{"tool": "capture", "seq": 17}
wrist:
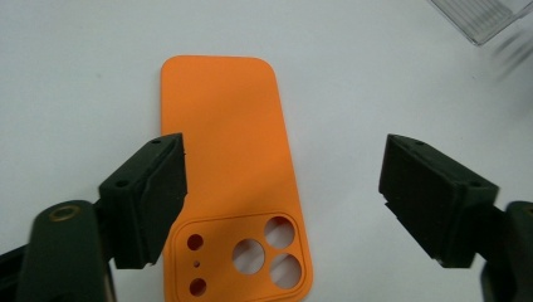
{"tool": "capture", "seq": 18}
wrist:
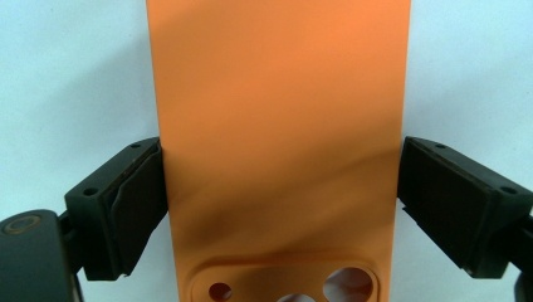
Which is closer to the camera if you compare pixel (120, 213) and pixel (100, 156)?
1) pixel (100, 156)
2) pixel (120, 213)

2

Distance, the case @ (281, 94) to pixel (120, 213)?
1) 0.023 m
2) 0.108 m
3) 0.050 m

3

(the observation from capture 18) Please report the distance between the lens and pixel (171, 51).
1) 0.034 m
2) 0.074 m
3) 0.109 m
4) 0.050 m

2

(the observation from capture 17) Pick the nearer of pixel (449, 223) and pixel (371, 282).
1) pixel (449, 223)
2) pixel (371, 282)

1

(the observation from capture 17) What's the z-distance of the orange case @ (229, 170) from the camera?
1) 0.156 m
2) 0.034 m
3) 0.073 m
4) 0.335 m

1

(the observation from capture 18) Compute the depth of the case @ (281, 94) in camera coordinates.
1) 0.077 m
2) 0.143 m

1

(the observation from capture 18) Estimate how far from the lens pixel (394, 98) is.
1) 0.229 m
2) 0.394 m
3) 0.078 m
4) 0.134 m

3

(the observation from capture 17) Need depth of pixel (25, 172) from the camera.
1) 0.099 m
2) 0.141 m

2

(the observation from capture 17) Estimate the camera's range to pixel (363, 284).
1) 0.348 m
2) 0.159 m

2

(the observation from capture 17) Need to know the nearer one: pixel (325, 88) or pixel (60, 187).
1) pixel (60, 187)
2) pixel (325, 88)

1

